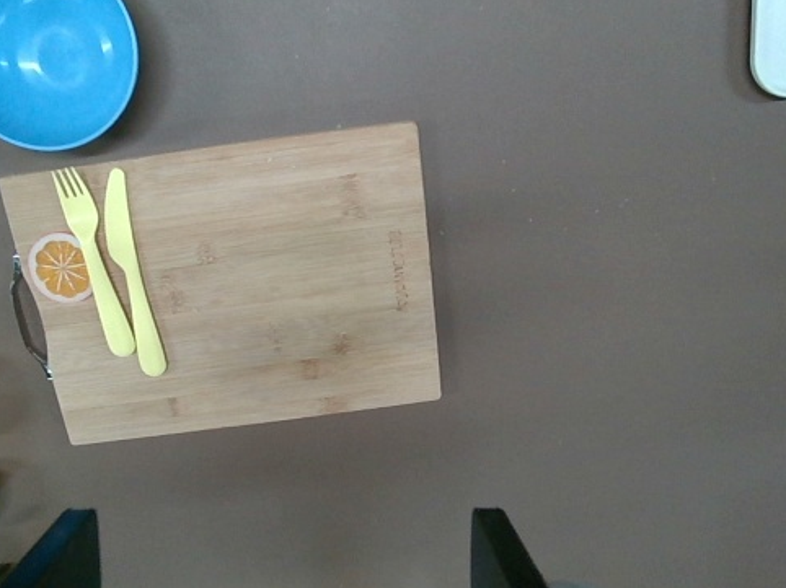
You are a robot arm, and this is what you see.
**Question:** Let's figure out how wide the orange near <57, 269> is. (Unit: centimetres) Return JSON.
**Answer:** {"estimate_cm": 4.5}

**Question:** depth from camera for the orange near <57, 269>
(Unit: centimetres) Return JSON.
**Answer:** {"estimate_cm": 50.5}

